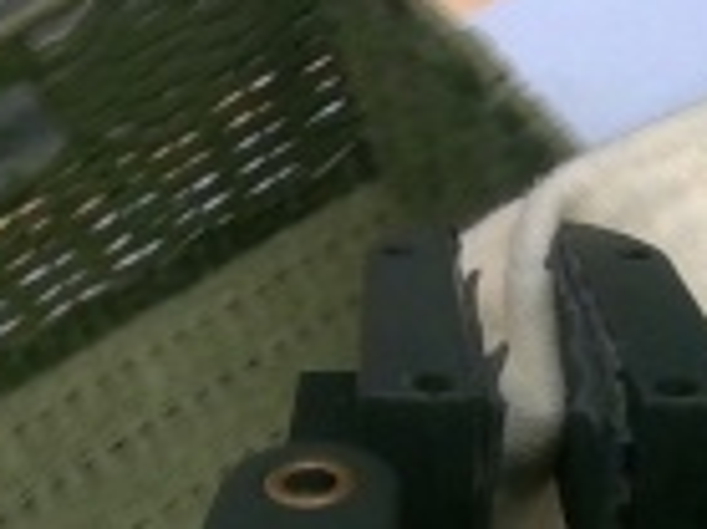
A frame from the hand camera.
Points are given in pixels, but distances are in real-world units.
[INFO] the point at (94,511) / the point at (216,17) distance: 15.2cm.
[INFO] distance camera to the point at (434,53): 28.0cm.
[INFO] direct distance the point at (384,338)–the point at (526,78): 32.9cm.
